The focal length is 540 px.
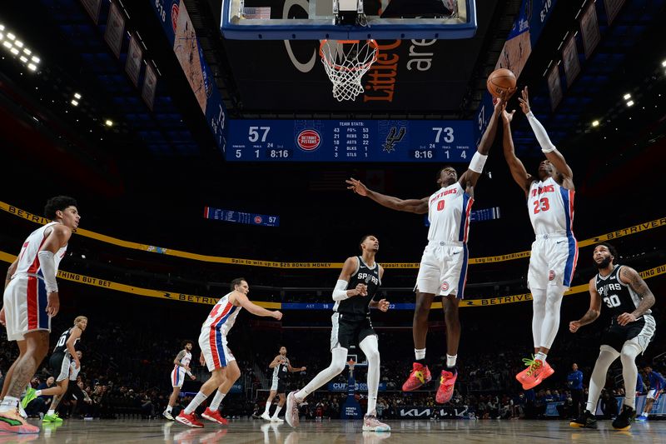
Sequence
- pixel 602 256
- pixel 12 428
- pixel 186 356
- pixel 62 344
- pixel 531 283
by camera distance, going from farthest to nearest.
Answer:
pixel 186 356 > pixel 62 344 > pixel 602 256 > pixel 531 283 > pixel 12 428

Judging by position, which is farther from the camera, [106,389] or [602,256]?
[106,389]

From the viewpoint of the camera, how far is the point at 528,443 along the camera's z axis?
3.30 m

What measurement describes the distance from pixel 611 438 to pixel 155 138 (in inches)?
645

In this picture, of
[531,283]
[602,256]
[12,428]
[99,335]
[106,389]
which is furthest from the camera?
[99,335]

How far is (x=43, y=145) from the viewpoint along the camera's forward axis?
19703 mm

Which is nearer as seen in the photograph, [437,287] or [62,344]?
[437,287]

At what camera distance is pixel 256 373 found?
27219 mm

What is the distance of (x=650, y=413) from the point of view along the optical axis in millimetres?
13773

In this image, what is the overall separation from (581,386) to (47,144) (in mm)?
18965

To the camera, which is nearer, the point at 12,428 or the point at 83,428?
the point at 12,428

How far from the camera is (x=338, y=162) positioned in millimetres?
14586

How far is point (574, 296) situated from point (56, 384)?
22.4 metres

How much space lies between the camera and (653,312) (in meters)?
19.6

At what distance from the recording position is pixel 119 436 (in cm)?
446

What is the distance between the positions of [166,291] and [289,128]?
1551 centimetres

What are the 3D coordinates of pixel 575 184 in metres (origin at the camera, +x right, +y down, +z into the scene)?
(10.82, -1.67, 24.02)

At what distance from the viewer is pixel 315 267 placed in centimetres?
2961

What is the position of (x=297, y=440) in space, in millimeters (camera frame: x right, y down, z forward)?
(-255, 1569, 3875)

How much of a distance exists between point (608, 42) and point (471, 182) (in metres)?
7.68

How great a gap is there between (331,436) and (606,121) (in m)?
17.9

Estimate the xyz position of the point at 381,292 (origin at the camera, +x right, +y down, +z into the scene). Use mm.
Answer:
(2748, 3993, 30391)

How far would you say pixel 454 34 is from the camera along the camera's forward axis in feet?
22.7
